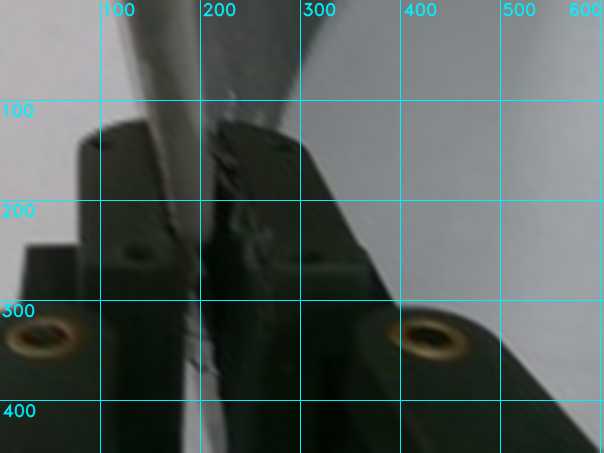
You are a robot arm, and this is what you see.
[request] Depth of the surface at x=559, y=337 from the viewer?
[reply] I'd say 19.4 cm.
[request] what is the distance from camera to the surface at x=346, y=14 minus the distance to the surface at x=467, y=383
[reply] Around 14.1 cm, I think.
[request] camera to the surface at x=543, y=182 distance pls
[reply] About 20.8 cm.
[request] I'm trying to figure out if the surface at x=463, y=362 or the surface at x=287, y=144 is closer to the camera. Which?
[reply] The surface at x=463, y=362 sits closer.
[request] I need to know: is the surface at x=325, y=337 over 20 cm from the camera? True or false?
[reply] false
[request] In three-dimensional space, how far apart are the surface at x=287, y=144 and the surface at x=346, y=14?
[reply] Close to 10.6 cm.
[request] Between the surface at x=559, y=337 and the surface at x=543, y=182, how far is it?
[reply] They're about 3.4 cm apart.
